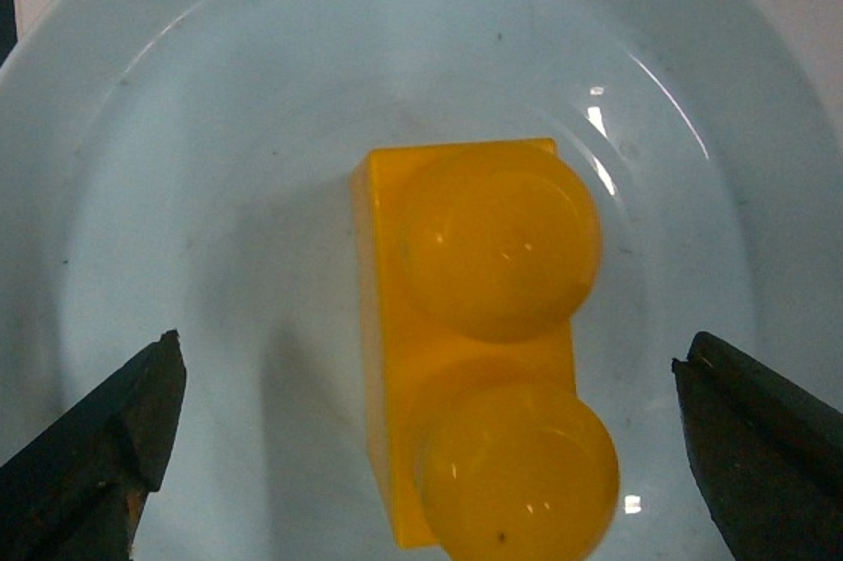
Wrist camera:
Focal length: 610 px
**Question:** To reach the pale blue plate at pixel column 182, row 126, how far do I go left or right, up or down, forward or back (millimeters)? Answer in JSON. Count right and down and forward as positive.
**Answer:** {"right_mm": -48, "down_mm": -25, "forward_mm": 45}

